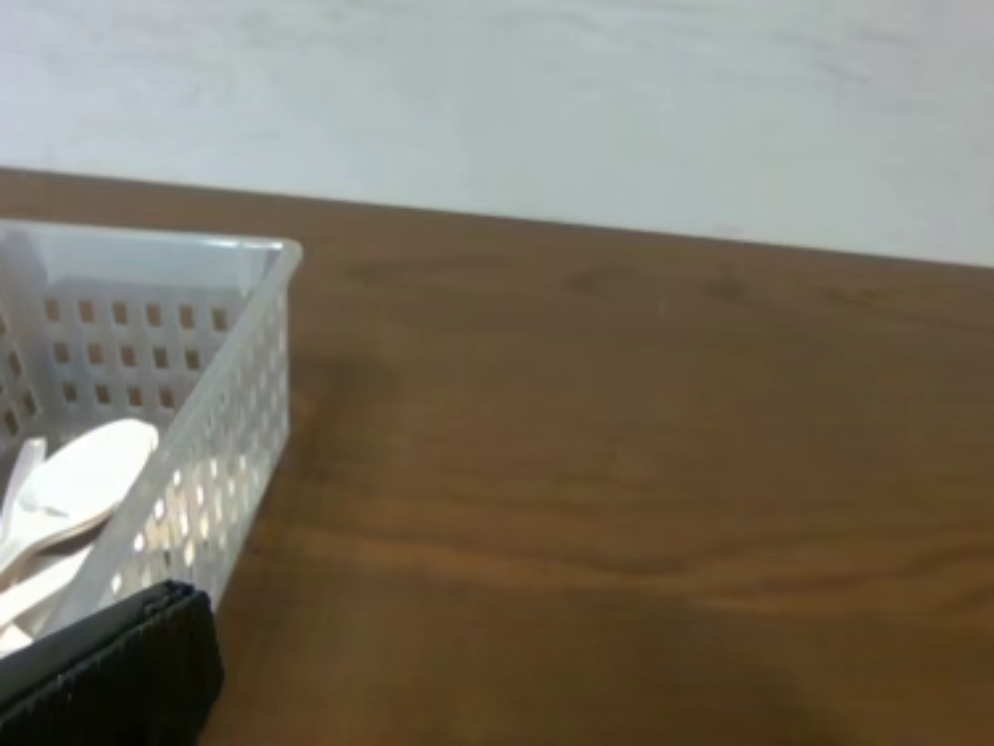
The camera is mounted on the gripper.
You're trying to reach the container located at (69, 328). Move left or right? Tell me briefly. Left.
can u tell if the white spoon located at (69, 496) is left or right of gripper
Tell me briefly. Left!
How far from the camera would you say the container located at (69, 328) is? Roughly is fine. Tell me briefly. Close to 30 centimetres.
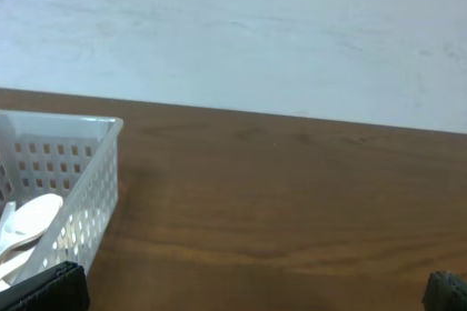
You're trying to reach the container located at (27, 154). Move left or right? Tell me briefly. Left.
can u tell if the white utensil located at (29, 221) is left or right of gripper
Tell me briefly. Left!
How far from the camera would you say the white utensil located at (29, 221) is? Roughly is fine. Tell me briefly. Close to 27 centimetres.
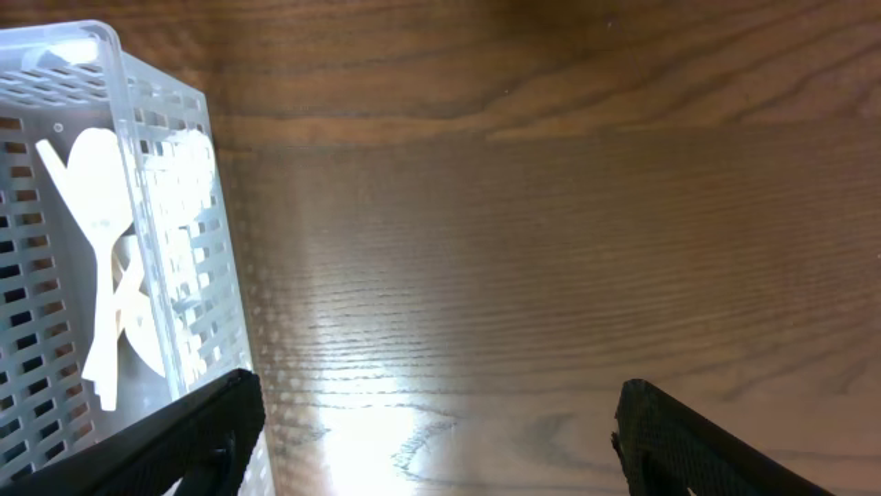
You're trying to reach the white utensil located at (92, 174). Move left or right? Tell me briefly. Left.
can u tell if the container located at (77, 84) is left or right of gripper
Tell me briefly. Left!
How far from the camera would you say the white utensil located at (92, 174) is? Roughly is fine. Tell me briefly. Close to 25 centimetres.
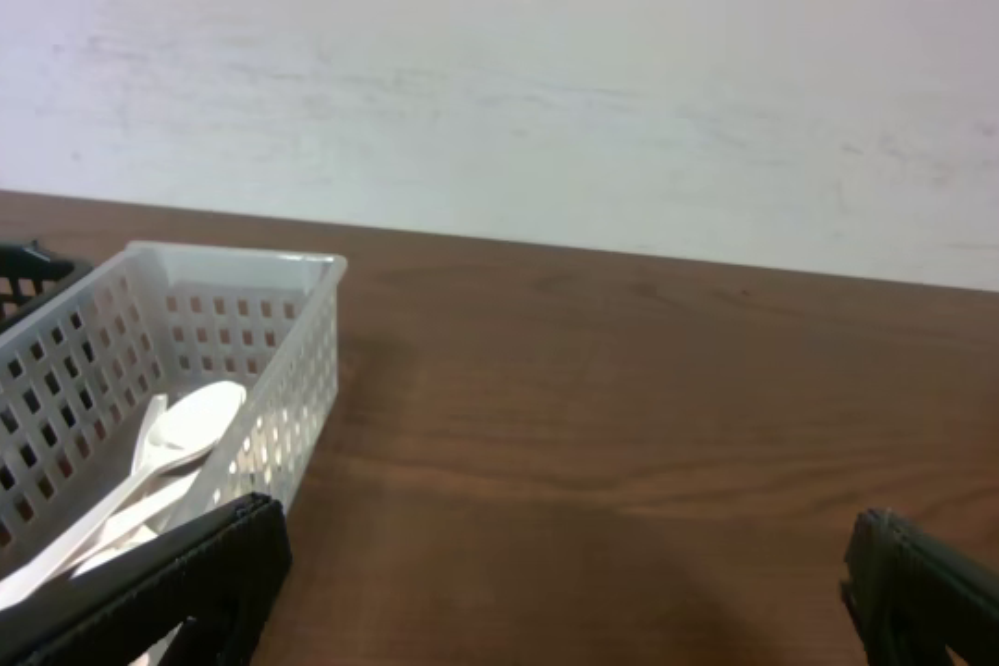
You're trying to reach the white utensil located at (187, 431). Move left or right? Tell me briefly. Left.
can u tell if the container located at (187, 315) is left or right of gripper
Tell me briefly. Left!
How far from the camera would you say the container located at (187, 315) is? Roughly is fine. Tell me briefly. Close to 31 centimetres.
